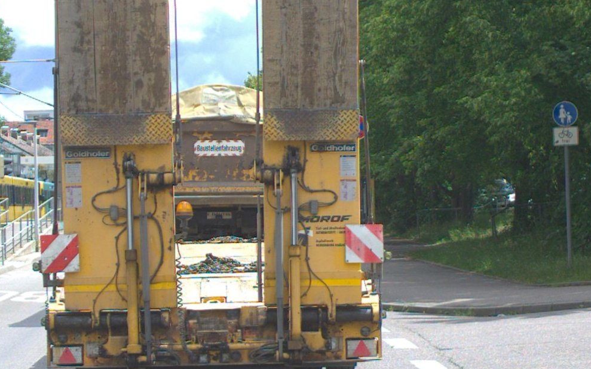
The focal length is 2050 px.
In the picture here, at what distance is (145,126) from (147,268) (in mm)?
1024

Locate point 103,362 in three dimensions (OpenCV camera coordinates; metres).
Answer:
(-1.41, 1.30, 15.01)

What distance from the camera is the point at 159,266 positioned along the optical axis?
48.5 ft

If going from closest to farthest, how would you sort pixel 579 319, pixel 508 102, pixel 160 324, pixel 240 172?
pixel 160 324 < pixel 579 319 < pixel 240 172 < pixel 508 102

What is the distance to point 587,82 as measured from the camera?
34873 millimetres

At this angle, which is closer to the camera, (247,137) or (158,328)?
(158,328)

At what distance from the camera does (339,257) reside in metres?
14.9

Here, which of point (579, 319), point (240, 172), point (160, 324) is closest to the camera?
point (160, 324)

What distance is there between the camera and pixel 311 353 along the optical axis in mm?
14753

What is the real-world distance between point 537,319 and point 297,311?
10.1 m

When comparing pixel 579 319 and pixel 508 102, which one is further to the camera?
pixel 508 102

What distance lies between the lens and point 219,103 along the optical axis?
2609 cm

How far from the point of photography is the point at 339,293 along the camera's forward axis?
14.9m

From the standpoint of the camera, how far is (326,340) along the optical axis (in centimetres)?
1507

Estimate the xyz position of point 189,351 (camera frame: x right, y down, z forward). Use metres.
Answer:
(-0.78, 1.22, 14.94)

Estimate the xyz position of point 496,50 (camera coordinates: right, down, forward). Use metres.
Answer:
(3.44, -2.28, 35.15)

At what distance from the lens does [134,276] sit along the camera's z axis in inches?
586

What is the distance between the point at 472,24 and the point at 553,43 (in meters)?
3.92

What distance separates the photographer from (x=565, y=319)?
24503mm

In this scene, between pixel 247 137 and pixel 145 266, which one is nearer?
pixel 145 266

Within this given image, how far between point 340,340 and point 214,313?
37.2 inches

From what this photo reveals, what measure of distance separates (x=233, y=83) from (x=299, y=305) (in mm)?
11739

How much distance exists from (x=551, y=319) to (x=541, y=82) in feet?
32.6
